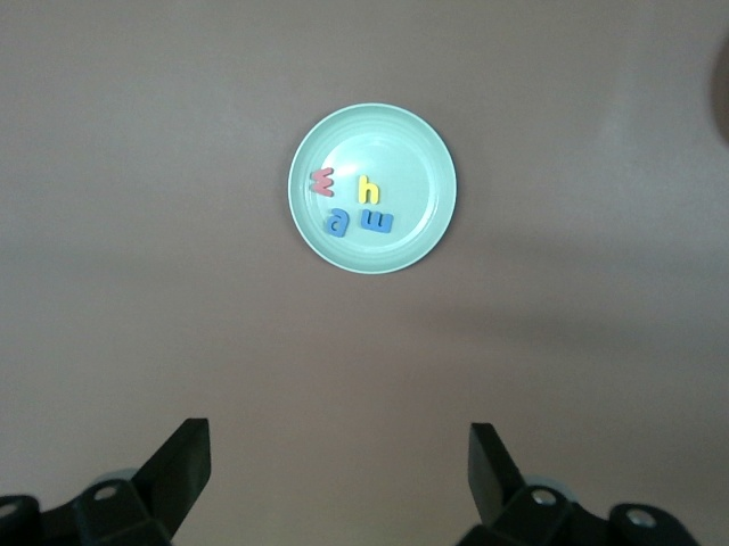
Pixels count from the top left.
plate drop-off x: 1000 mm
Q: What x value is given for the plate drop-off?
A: 1000 mm
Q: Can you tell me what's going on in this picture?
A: A mint-green plate holding a few small colourful letters sits on a plain greyish-brown surface, with two dark gripper fingers at the bottom of the view.
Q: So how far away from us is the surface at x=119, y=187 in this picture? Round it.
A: Around 57 centimetres.
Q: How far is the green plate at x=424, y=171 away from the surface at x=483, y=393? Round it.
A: Around 30 centimetres.
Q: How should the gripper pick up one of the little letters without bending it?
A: Gently, by its edges
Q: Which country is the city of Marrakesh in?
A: Morocco
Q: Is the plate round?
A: Yes, the plate is round.
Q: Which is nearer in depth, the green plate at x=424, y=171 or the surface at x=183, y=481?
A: The surface at x=183, y=481.
